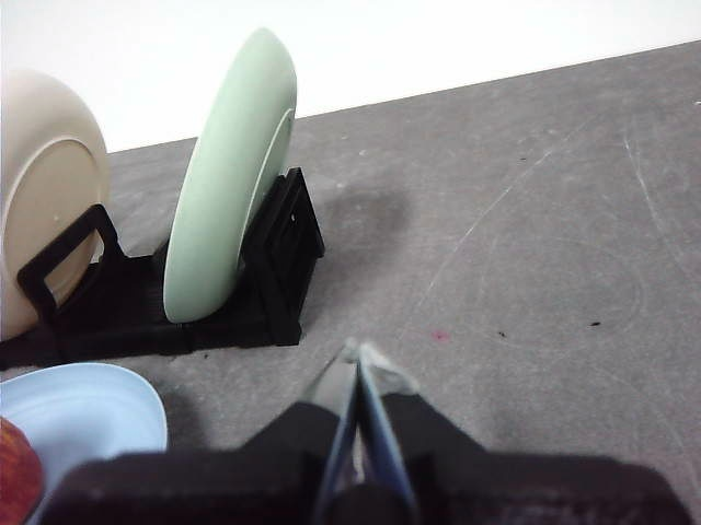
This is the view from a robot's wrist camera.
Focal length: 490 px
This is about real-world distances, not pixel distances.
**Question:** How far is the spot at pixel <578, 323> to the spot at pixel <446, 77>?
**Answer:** 20.6 inches

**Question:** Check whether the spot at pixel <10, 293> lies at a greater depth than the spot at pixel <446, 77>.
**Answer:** no

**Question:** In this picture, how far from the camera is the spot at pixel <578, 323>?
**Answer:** 11.4 inches

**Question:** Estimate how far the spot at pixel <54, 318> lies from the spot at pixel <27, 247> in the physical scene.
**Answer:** 2.2 inches

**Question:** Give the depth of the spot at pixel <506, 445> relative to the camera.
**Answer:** 9.3 inches

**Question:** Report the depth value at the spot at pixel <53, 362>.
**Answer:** 14.3 inches

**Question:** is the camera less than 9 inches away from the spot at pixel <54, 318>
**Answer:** no

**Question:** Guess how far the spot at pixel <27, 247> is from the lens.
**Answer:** 13.1 inches

